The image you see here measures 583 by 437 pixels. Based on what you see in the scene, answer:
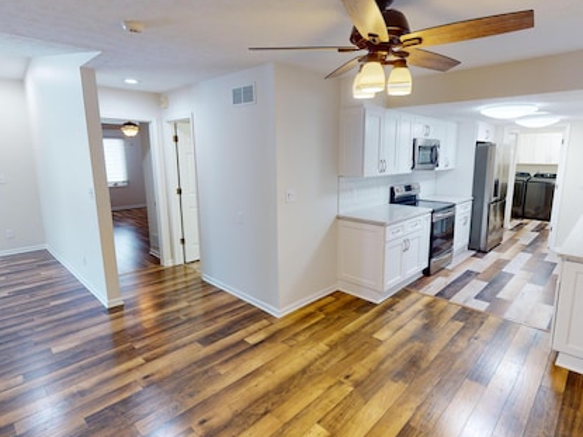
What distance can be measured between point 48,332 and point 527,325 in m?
4.49

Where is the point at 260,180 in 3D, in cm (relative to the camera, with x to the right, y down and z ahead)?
(-29, -38, 339)

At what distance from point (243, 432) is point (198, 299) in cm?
201

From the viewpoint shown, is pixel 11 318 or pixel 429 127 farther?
pixel 429 127

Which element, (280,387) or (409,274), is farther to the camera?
(409,274)

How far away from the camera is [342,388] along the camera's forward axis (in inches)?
94.8

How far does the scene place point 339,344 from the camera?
2938 mm

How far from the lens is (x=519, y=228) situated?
22.9 feet

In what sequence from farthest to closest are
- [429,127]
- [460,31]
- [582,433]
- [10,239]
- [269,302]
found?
[10,239], [429,127], [269,302], [582,433], [460,31]

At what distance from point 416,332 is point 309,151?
204cm

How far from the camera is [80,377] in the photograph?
265 centimetres

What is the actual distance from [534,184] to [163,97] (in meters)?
8.07

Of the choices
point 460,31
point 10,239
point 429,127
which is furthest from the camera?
point 10,239

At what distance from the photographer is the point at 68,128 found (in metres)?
3.90

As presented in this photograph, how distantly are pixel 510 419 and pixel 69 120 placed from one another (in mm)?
4735

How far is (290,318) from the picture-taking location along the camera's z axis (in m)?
3.43

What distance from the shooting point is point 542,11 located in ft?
5.84

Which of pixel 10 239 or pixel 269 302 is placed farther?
pixel 10 239

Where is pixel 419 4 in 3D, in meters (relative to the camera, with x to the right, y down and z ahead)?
(0.70, -1.15, 1.76)

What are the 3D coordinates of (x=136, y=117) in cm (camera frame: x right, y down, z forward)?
(-202, -135, 462)

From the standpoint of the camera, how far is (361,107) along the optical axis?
3549mm

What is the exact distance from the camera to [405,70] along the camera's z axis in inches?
69.1

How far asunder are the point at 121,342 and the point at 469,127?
555 centimetres
